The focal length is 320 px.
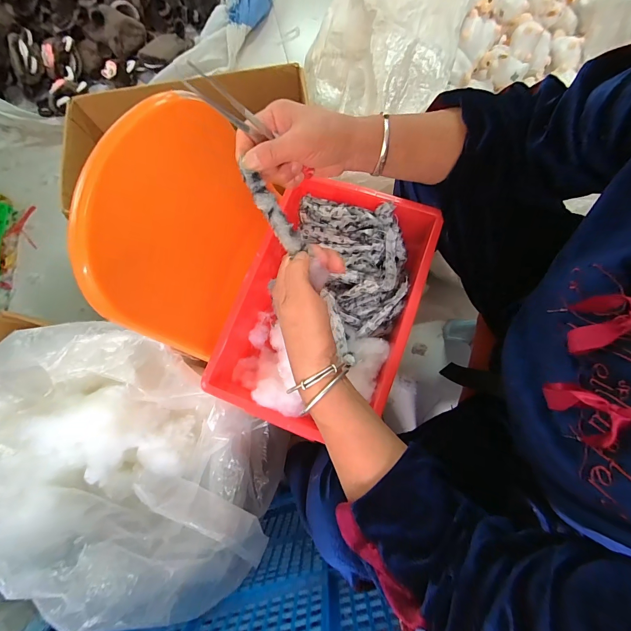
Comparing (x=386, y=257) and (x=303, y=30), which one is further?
(x=303, y=30)

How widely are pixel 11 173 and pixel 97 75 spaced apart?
1.333ft

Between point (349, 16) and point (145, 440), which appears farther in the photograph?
point (349, 16)

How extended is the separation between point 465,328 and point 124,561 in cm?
73.1

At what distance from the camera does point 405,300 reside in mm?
464

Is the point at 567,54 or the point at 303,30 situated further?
the point at 303,30

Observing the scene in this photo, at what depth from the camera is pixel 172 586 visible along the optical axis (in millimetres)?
376

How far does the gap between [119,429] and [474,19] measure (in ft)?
3.761

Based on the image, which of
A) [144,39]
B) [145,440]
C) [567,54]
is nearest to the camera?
[145,440]

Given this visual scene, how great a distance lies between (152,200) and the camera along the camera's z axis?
365 millimetres

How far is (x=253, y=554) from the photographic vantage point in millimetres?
426

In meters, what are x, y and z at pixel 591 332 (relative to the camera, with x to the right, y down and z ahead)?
(0.217, 0.013, 0.247)

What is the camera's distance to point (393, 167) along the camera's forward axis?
0.353 m

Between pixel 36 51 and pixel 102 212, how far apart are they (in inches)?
41.07

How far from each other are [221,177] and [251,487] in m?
0.448

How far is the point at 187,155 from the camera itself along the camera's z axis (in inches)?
14.28

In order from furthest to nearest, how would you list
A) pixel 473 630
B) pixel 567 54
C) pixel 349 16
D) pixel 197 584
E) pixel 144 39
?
1. pixel 144 39
2. pixel 567 54
3. pixel 349 16
4. pixel 197 584
5. pixel 473 630

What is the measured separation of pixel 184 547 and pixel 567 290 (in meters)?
0.532

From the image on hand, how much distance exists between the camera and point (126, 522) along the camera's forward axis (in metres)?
0.417

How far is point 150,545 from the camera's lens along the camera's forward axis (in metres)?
0.405

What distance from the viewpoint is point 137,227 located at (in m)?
0.364

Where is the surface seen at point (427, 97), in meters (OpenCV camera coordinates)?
(0.220, -0.425, 0.602)

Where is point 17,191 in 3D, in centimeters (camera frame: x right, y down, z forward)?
(-89.9, -37.7, 95.1)
